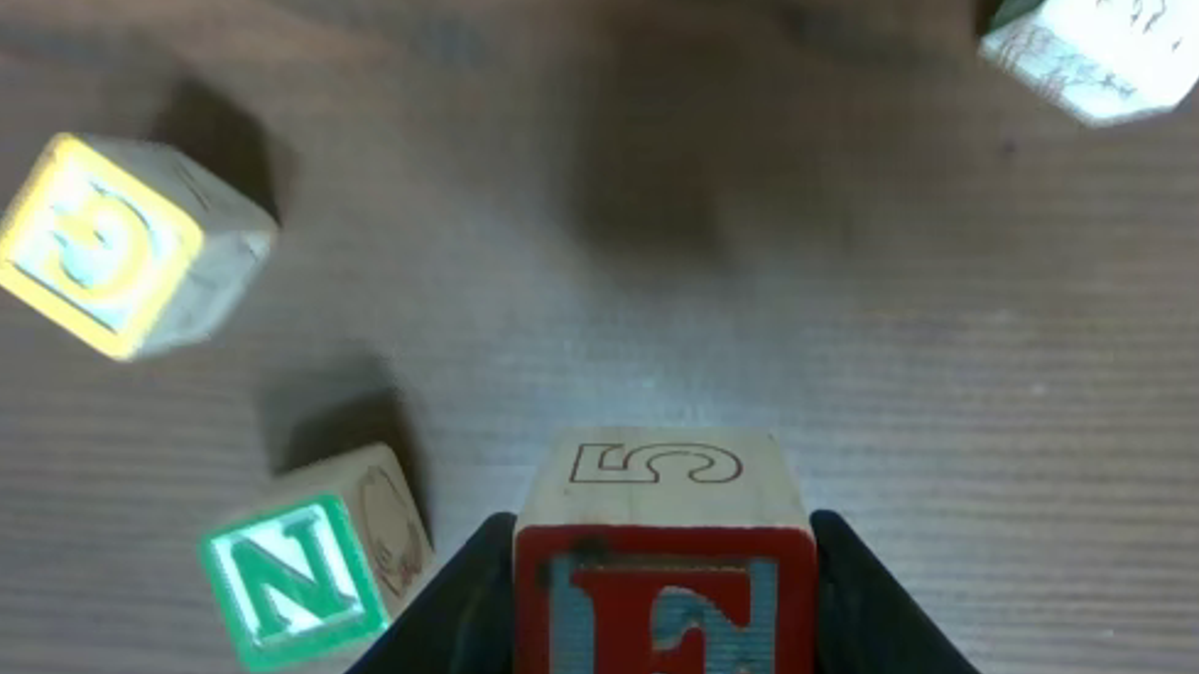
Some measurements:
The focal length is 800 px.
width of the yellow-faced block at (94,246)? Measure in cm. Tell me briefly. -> The yellow-faced block at (94,246): about 3.2 cm.
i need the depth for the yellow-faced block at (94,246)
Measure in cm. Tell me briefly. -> It's about 14.1 cm away.
